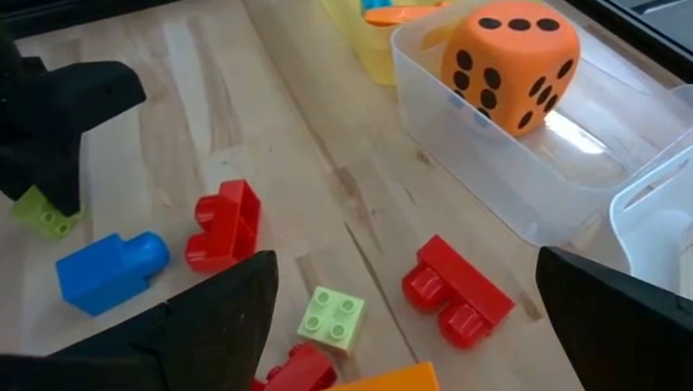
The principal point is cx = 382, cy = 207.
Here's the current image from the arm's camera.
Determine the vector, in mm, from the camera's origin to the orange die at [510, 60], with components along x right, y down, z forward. (92, -101, 275)
